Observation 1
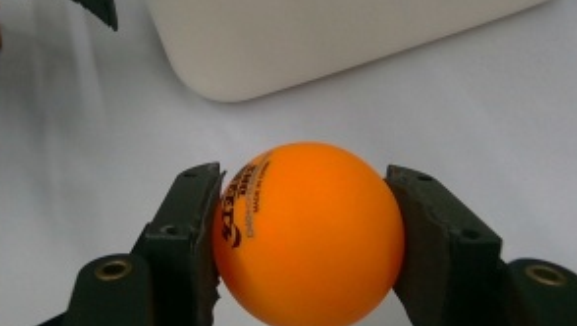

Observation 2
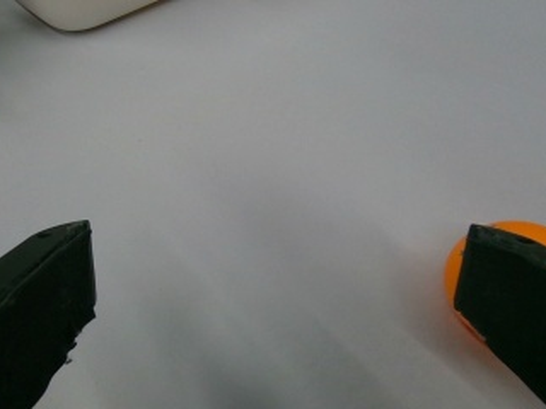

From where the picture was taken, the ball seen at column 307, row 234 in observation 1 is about 2.6 inches away.
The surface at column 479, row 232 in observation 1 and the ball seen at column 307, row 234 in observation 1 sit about 1.0 inches from each other.
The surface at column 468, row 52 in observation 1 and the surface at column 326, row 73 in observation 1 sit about 3.4 inches from each other.
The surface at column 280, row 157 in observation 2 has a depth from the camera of 7.4 inches.
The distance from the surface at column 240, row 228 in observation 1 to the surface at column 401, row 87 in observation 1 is 7.5 inches.
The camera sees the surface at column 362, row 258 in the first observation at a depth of 2.7 inches.
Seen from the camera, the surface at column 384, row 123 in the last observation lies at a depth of 8.0 inches.
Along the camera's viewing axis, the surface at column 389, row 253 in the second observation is 6.1 inches out.
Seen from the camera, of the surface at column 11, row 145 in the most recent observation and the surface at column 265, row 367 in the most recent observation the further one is the surface at column 11, row 145 in the most recent observation.
